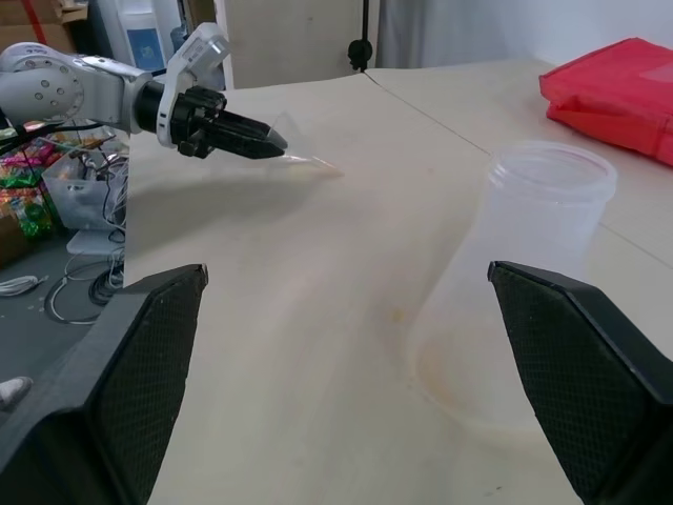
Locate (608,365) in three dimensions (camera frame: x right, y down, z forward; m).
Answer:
(0.043, 0.018, 0.063)

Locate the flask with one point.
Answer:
(484,305)

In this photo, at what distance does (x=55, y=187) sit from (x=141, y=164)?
4.296 feet

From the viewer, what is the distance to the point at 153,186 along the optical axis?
1.402ft

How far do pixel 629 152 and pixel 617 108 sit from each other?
56mm

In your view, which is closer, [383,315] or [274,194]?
[383,315]

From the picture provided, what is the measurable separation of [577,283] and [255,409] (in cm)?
18.9

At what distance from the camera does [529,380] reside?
0.085 meters

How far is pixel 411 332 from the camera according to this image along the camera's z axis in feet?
0.876

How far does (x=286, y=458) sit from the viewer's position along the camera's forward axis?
203 millimetres

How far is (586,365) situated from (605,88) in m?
0.592

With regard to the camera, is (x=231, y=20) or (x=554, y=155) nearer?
(x=554, y=155)

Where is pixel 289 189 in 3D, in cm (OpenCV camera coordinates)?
(-3.9, -6.2, 42.6)

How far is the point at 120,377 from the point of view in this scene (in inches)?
2.38

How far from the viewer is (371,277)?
0.314 metres

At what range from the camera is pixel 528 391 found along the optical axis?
0.281 ft

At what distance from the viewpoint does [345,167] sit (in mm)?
463

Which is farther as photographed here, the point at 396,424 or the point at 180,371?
the point at 396,424
